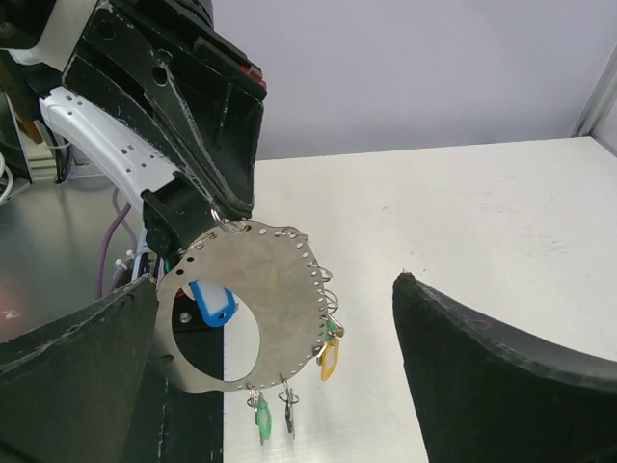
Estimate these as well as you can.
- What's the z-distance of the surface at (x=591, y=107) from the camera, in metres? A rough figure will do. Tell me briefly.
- Roughly 0.83 metres.
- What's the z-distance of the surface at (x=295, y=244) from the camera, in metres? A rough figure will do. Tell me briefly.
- Roughly 0.23 metres.
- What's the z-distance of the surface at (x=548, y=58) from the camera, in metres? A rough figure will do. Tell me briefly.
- Roughly 0.76 metres.
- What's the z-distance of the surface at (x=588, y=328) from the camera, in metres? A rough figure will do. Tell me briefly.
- Roughly 0.51 metres.
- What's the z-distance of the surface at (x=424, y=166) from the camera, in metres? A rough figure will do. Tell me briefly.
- Roughly 0.75 metres.
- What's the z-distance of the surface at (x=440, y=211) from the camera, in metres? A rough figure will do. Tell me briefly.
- Roughly 0.66 metres.
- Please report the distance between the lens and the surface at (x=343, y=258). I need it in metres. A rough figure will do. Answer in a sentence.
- I'd say 0.59 metres.
